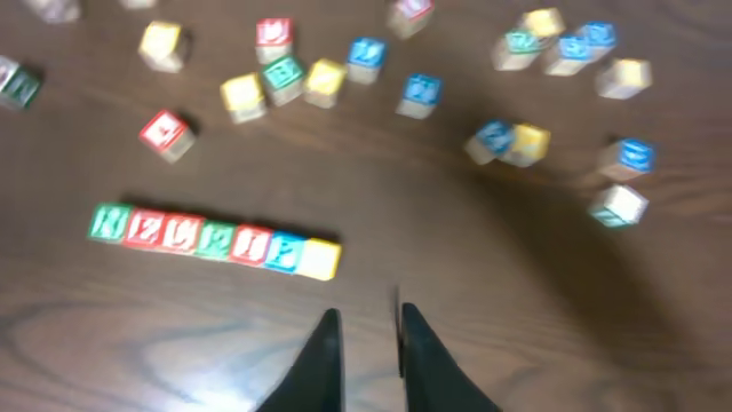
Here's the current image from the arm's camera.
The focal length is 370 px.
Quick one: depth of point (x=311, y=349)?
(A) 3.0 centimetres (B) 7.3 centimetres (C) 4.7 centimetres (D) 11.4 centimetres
(B) 7.3 centimetres

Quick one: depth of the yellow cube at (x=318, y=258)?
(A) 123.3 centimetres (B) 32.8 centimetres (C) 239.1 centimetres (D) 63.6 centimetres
(B) 32.8 centimetres

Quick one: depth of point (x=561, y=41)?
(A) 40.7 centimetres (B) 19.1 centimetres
(A) 40.7 centimetres

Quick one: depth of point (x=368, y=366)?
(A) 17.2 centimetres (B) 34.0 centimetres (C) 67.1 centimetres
(B) 34.0 centimetres

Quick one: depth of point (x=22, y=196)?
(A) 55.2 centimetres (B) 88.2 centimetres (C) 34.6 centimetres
(C) 34.6 centimetres

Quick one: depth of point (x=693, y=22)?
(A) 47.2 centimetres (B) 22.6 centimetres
(A) 47.2 centimetres

